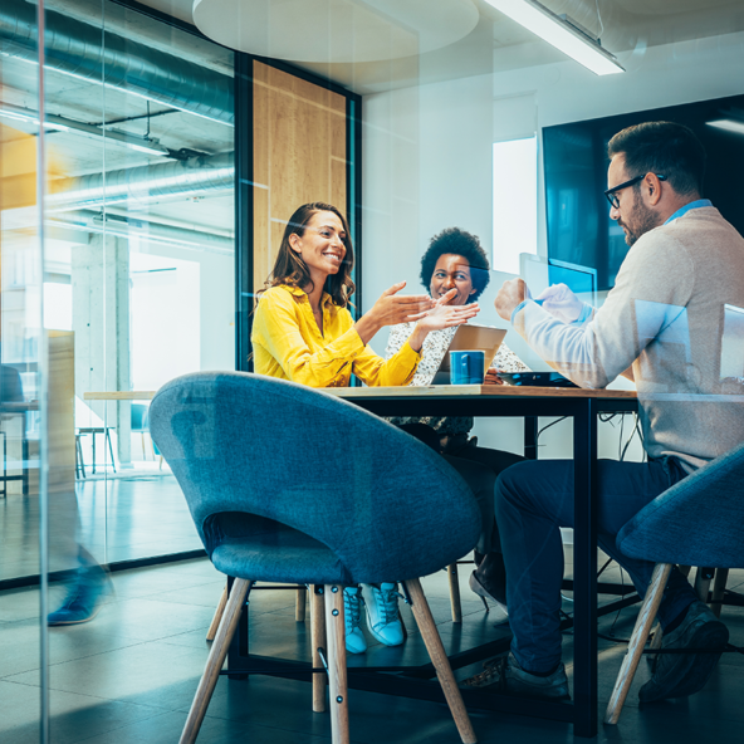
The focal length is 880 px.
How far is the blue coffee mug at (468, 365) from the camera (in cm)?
186.8
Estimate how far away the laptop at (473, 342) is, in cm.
194.7
